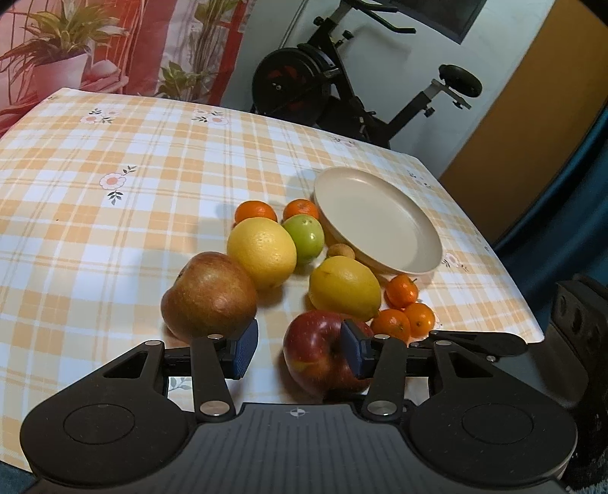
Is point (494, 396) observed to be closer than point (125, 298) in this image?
Yes

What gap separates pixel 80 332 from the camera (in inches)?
6.04

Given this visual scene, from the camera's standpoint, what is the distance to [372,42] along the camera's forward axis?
1.152 m

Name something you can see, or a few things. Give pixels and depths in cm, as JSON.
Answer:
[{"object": "brown apple", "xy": [209, 296], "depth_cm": 15.7}, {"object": "lemons", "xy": [262, 251], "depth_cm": 20.7}, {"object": "green fruit", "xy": [304, 234], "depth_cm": 24.8}, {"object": "tabletop", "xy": [114, 228], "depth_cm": 21.9}]

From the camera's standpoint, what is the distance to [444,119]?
3.870 feet

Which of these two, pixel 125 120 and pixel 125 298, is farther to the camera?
pixel 125 120

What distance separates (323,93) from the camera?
1.190 metres

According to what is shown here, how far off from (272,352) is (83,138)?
1.181 ft

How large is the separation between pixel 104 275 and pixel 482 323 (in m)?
0.444

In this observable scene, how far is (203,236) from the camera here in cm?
25.4

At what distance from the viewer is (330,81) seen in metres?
1.148

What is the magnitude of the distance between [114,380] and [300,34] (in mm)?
1818

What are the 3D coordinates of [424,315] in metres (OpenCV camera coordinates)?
(0.120, 0.054, 0.247)

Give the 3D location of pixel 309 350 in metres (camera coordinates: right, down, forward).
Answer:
(0.007, 0.054, 0.162)

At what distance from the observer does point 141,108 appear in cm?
36.5

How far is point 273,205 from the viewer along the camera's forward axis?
0.321 metres

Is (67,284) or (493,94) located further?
(493,94)

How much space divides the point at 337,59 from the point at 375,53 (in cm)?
29.6
